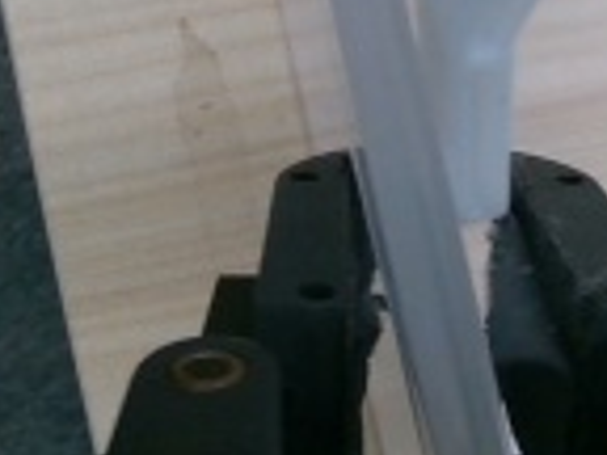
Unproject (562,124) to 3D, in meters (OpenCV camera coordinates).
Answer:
(0.048, -0.019, 0.166)

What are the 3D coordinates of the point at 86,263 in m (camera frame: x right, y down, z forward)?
(-0.037, 0.006, 0.161)

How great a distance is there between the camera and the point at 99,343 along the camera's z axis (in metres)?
0.16

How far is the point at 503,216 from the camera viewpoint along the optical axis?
9.9 cm

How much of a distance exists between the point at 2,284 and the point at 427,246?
0.73 meters

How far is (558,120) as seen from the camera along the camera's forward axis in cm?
16.6

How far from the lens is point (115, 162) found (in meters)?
0.16

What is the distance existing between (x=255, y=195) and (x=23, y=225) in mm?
640

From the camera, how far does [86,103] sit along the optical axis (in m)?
0.16

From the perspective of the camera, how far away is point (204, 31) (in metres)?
0.16

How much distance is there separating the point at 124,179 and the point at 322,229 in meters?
0.08

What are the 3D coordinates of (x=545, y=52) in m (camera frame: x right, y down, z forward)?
(0.045, -0.032, 0.166)

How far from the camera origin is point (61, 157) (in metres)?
0.16

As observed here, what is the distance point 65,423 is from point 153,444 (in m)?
0.73

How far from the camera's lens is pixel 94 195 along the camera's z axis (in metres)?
0.16

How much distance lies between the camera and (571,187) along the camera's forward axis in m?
0.10

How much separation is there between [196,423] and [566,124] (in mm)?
117
